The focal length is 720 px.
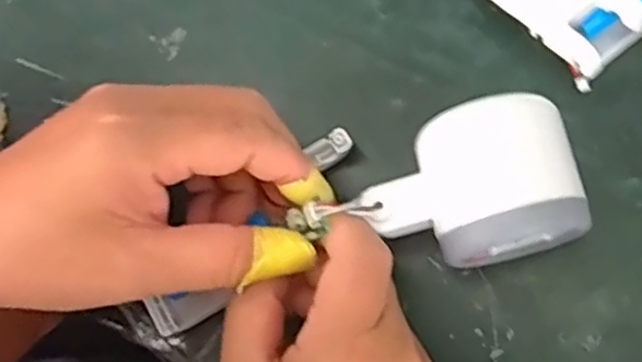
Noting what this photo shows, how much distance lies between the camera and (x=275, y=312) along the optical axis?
0.274m

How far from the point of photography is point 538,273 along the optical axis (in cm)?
28.9

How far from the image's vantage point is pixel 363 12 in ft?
1.100

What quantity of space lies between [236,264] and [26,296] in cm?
6.7

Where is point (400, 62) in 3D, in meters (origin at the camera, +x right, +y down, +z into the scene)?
(0.038, -0.053, 0.325)

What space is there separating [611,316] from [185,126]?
0.595ft

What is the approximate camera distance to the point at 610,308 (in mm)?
280

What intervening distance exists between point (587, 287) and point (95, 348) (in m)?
0.341

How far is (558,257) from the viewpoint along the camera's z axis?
28.8cm

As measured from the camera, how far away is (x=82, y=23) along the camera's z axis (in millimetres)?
364

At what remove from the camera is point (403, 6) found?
33.2cm

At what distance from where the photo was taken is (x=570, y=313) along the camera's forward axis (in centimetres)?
28.3

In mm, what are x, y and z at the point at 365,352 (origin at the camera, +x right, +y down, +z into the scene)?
(16, 57, 239)

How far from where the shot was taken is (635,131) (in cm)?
29.3

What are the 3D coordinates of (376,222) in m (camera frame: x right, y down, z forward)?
(0.023, 0.016, 0.276)
